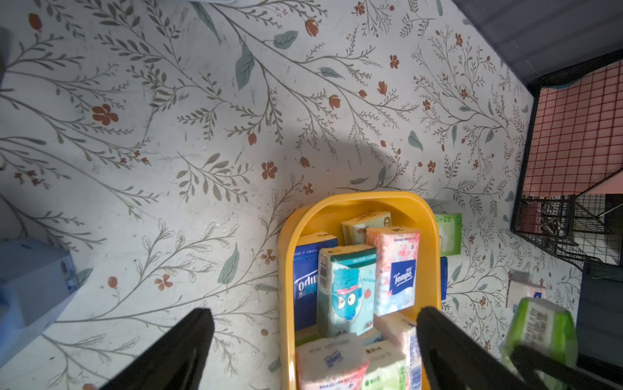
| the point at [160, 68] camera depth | 17 cm |
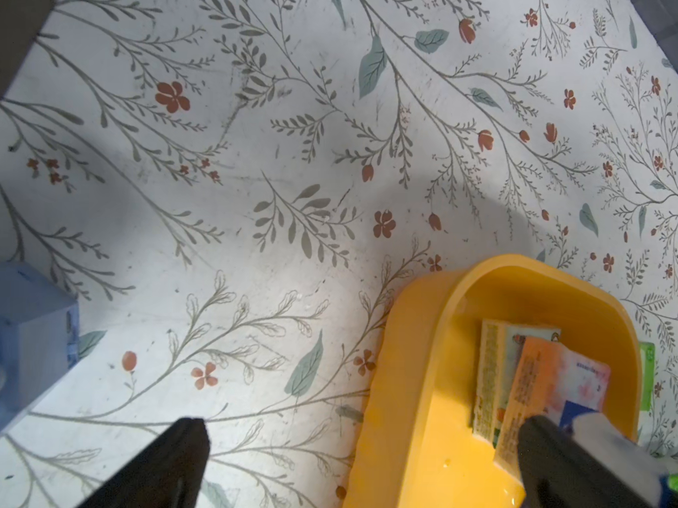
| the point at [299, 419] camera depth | 18 cm |
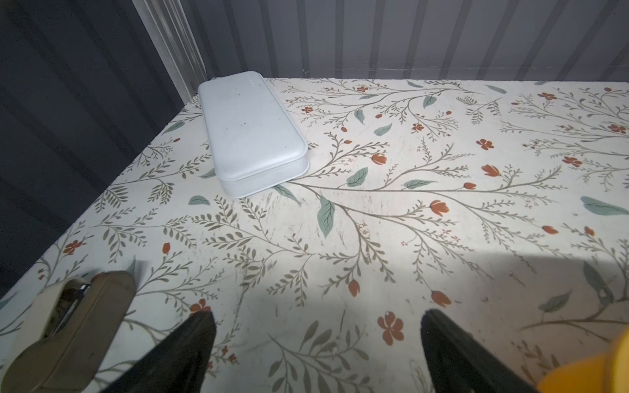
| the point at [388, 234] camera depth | 17 cm |
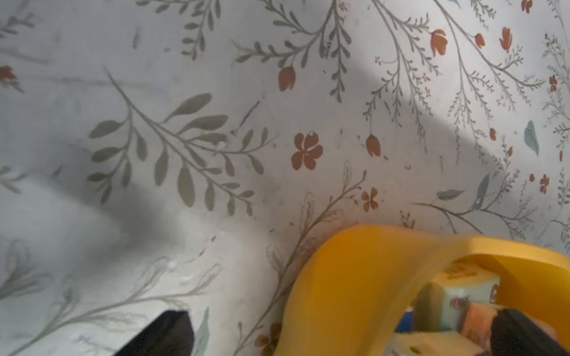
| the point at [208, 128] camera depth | 12 cm |
